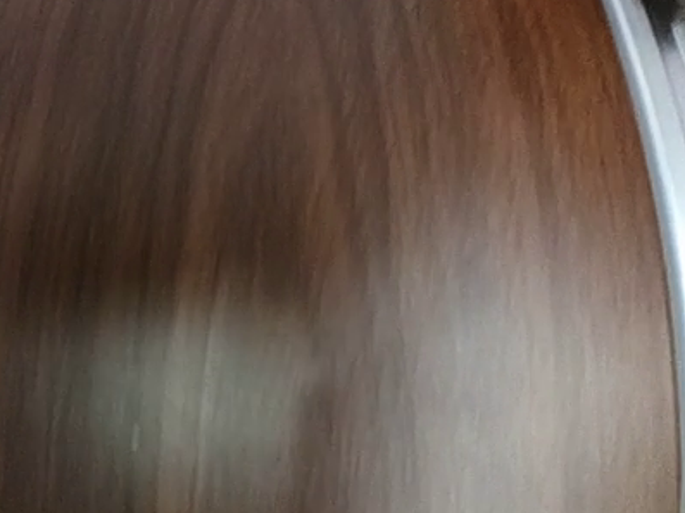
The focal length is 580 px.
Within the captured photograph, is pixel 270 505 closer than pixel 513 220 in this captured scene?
Yes

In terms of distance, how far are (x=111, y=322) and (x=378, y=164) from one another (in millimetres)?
61

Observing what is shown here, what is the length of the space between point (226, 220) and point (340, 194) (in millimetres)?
23

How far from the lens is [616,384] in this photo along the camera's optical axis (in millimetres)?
108

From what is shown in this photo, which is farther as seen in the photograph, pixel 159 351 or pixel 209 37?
pixel 209 37

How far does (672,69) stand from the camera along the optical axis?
0.133m

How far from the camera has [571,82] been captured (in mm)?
128

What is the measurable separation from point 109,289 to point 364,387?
0.170 feet

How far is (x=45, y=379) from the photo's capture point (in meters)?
0.099

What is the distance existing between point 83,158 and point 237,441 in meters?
0.066

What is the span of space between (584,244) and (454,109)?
0.040m

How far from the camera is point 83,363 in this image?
0.100m

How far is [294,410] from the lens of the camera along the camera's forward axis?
0.333 ft

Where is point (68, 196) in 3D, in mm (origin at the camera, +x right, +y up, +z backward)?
(-56, 13, -110)

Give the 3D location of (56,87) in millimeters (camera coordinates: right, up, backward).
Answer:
(-64, 40, -118)

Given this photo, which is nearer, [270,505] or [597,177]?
[270,505]

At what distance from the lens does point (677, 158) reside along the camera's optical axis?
12.5cm

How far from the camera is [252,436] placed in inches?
3.92

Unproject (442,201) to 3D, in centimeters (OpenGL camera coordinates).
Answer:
(2.0, 1.1, -11.6)

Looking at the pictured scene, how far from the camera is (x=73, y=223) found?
0.108m

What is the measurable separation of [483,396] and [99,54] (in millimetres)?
111
